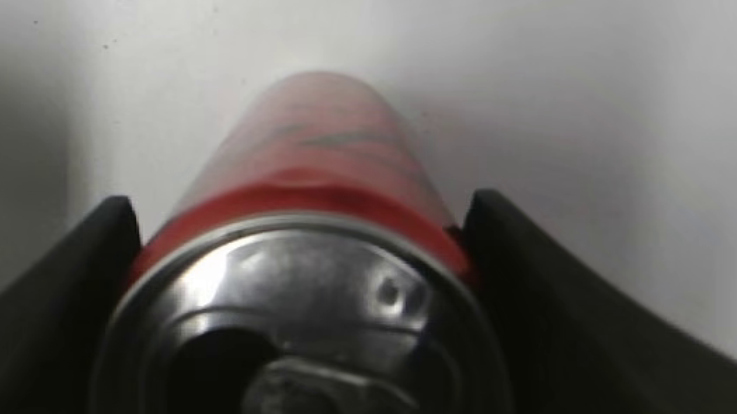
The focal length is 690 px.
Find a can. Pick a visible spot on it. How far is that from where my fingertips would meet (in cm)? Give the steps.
Where the fingertips would meet: at (303, 252), depth ≈ 12.1 cm
Can: at (299, 329), depth ≈ 8.7 cm
Forward = object depth − fingertip depth = 8.7 − 12.1 = -3.4 cm
Right of the fingertips ≈ 0.0 cm
Down from the fingertips ≈ 0.2 cm
Distance = √(forward² + right² + down²) = √((-3.4)² + 0.0² + 0.2²) = 3.4 cm
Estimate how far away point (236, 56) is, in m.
0.217
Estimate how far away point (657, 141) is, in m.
0.218
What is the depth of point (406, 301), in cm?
8.7
